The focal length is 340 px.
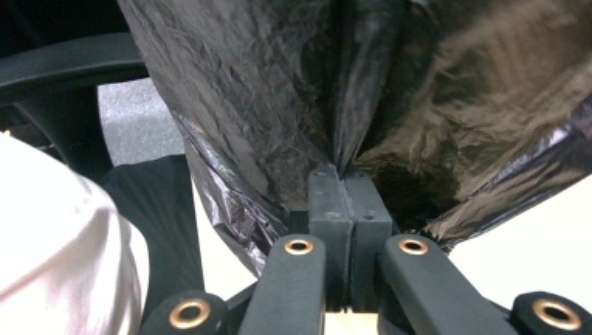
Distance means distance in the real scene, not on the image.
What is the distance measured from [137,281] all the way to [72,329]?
0.233ft

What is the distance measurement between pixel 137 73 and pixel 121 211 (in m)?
0.182

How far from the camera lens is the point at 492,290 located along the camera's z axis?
279 millimetres

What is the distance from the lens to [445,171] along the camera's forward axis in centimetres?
11.8

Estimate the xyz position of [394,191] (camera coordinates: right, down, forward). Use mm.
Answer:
(40, 10, 134)

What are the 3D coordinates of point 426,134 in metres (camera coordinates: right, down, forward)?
(0.040, -0.010, 0.100)

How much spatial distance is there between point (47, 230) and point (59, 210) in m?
0.029

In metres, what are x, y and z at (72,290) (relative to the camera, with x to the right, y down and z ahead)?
(-0.180, 0.099, 0.273)

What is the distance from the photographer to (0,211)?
0.271 meters

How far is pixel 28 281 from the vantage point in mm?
253

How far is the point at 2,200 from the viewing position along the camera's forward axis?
278 millimetres

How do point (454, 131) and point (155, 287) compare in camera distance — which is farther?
point (155, 287)

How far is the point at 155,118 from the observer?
1.441m

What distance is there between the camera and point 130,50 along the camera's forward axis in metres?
0.455

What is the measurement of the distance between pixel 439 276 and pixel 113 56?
490mm

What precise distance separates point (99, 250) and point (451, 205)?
30.9 cm

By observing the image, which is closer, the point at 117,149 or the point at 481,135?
the point at 481,135

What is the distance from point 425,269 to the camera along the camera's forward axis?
0.065 m

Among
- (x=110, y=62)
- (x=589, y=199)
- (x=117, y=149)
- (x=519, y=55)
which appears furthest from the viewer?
(x=117, y=149)

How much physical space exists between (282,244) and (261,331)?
24mm

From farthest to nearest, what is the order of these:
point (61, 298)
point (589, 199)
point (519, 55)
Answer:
point (589, 199), point (61, 298), point (519, 55)

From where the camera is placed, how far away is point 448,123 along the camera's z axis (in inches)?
3.69

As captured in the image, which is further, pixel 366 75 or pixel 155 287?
pixel 155 287
